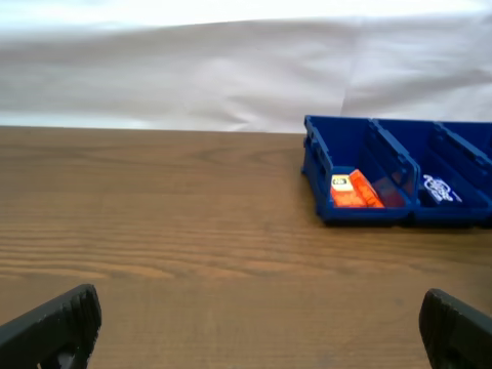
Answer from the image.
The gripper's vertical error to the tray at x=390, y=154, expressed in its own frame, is 7.5 centimetres down.
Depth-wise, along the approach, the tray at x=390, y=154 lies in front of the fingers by 32.4 centimetres.
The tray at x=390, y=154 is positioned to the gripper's right.
